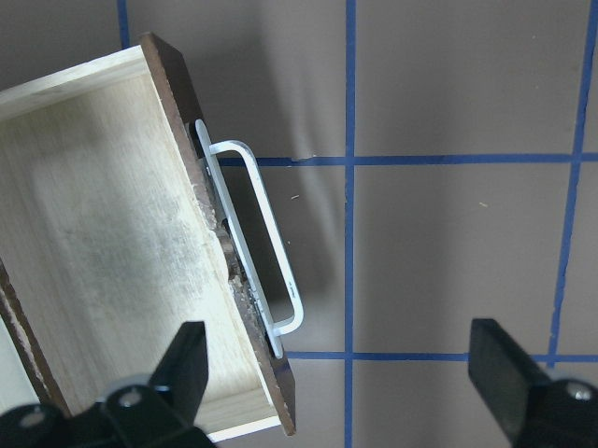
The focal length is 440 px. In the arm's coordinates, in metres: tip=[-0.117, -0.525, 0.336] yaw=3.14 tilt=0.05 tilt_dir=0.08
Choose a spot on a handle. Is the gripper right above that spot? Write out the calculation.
Handle: at (277, 329)
Spot straight below the gripper: (338, 195)
Error right in the picture ~ -0.051 m
Error up in the picture ~ -0.090 m
Picture right, in the arm's axes = (cos(yaw), sin(yaw)) = (cos(3.14), sin(3.14)) = (-1.000, 0.002)
Picture up, in the arm's axes = (-sin(yaw), cos(yaw)) = (-0.002, -1.000)
Move = error right * picture right + error up * picture up = -0.051 * (-1.000, 0.002) + (-0.090) * (-0.002, -1.000) = (0.051, 0.090) m
Target = tip + move = (-0.117, -0.525) + (0.051, 0.090) = (-0.066, -0.435) m
Distance to move = sqrt(0.051**2 + 0.090**2) = 0.103 m
Lined up (within 0.02 m)? 0.103 >= 0.02, so no
